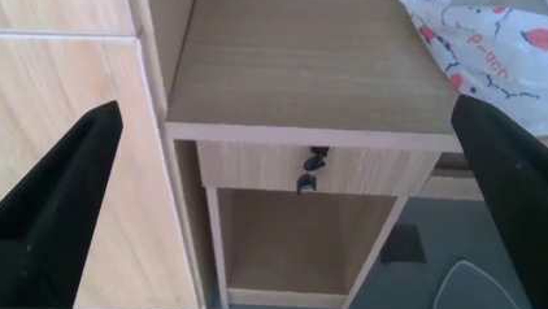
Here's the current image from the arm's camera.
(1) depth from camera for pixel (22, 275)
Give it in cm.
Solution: Pixel (22, 275) sits about 7.3 cm away.
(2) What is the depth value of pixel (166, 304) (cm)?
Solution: It's about 93.0 cm away.
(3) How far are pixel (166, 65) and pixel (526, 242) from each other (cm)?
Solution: Roughly 41.0 cm.
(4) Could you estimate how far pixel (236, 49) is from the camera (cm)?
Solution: Estimated at 53.9 cm.
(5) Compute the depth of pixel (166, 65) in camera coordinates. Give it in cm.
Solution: Around 45.4 cm.
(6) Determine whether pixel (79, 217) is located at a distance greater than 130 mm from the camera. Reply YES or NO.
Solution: NO.
